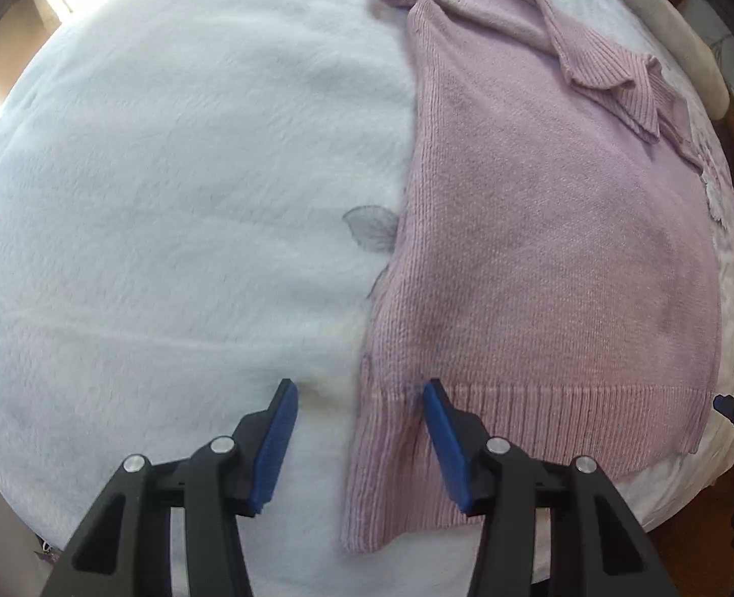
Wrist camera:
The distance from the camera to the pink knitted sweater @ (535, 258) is 14.6 cm.
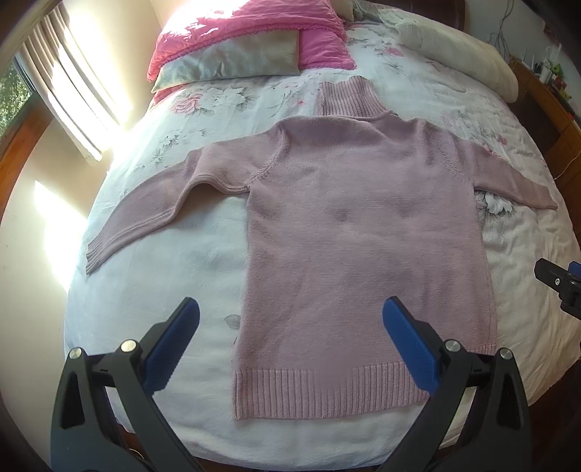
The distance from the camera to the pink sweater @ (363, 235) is 33.7 cm.
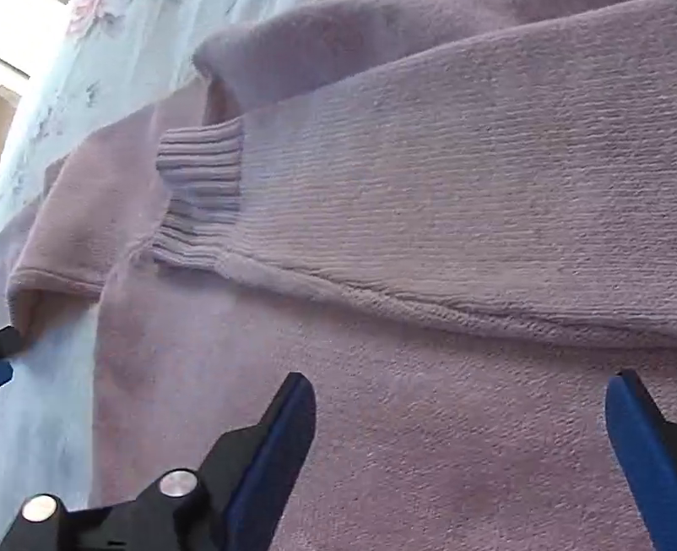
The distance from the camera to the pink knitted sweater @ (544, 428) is 16.1 cm.
